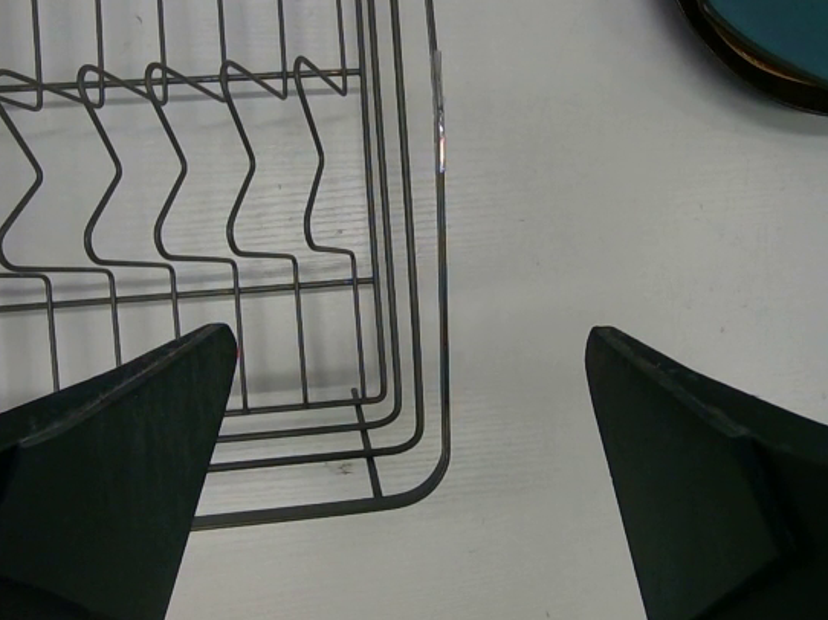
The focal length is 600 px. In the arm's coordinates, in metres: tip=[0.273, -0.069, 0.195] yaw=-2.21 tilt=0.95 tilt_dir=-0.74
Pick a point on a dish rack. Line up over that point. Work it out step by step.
Dish rack: pixel (199, 122)
Spot straight below the gripper: (380, 320)
Error right in the picture ≈ -0.098 m
Error up in the picture ≈ 0.105 m
Picture right, in the arm's axes = (cos(yaw), sin(yaw)) = (cos(-2.21), sin(-2.21)) = (-0.597, -0.803)
Picture up, in the arm's axes = (-sin(yaw), cos(yaw)) = (0.803, -0.597)
Move = error right · picture right + error up · picture up = -0.098 · (-0.597, -0.803) + 0.105 · (0.803, -0.597) = (0.143, 0.016) m
New position = tip + move = (0.273, -0.069) + (0.143, 0.016) = (0.416, -0.053) m
Distance to move = √(0.143² + 0.016²) = 0.144 m
Lined up to begin with (within 0.02 m)? 0.144 ≥ 0.02, so no
